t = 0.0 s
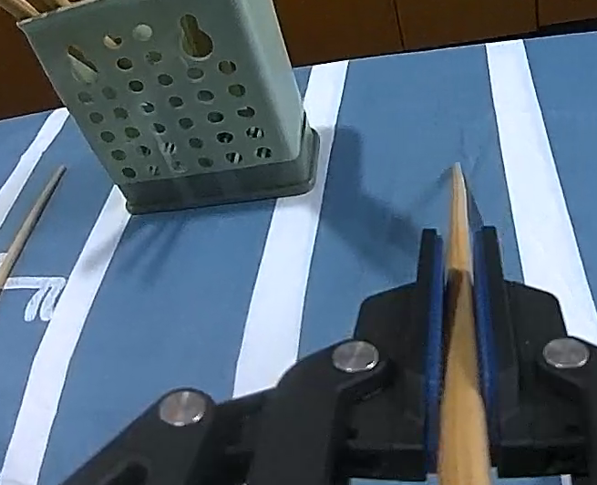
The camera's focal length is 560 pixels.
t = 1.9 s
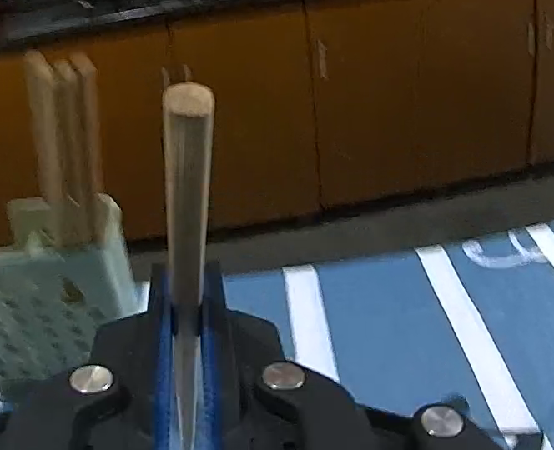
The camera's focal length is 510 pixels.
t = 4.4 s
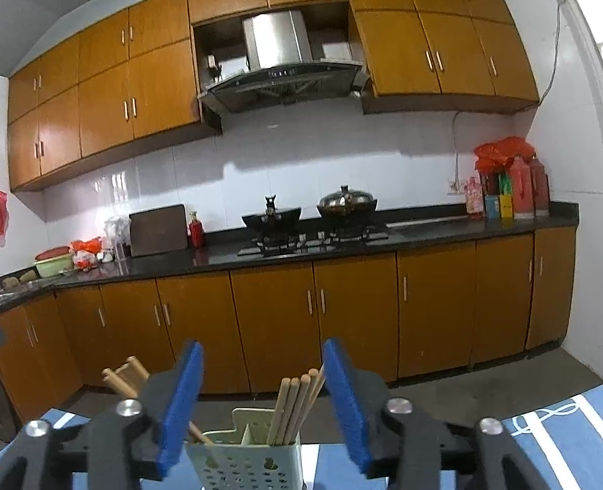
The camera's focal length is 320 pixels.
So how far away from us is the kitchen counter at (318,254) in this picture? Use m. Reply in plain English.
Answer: Measured from the camera, the kitchen counter at (318,254) is 1.404 m away.
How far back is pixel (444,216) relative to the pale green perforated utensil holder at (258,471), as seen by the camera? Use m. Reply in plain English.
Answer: Measured from the camera, pixel (444,216) sits behind the pale green perforated utensil holder at (258,471) by 1.603 m.
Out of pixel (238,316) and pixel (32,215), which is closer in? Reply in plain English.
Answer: Comparing pixel (238,316) and pixel (32,215), the smaller distance from the camera belongs to pixel (238,316).
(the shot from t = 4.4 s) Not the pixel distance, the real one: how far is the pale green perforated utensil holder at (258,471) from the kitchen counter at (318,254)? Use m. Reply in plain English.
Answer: Measured in 3D, the distance from the pale green perforated utensil holder at (258,471) to the kitchen counter at (318,254) is 1.137 m.
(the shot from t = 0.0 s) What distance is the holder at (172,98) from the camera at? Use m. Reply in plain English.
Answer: The holder at (172,98) sits 0.285 m from the camera.
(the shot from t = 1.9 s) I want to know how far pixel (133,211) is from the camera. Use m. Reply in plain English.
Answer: As far as I can tell, pixel (133,211) is 1.539 m from the camera.
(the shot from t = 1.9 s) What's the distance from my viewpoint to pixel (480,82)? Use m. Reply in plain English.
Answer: Pixel (480,82) appears at a camera distance of 1.520 m.
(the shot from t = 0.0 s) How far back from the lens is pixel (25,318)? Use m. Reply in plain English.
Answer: The depth at pixel (25,318) is 0.320 m.
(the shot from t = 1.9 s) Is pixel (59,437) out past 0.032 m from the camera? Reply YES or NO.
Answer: YES
